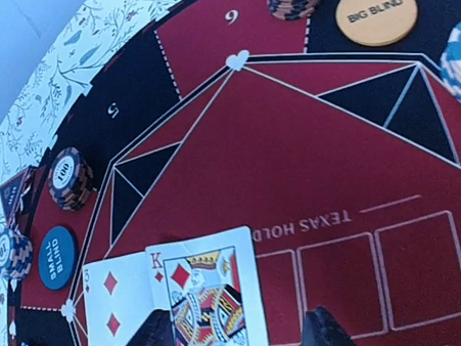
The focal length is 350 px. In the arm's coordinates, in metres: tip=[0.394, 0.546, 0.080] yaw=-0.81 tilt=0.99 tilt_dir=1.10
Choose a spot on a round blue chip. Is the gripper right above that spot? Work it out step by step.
Round blue chip: at (58, 252)
Where the gripper would land: (300, 316)
Gap right in the image: about -0.176 m
Gap up in the image: about 0.040 m
Image right, in the arm's axes = (cos(yaw), sin(yaw)) = (cos(-0.81), sin(-0.81)) = (0.689, -0.724)
Image up, in the arm's axes = (-sin(yaw), cos(yaw)) = (0.724, 0.689)
Move = gap right * image right + gap up * image up = -0.176 * (0.689, -0.724) + 0.040 * (0.724, 0.689) = (-0.092, 0.155) m
Goal = tip + move = (0.394, 0.546) + (-0.092, 0.155) = (0.302, 0.701) m
Distance to move = sqrt((-0.092)^2 + 0.155^2) = 0.180 m
Lined up (within 0.02 m)? 0.180 >= 0.02, so no
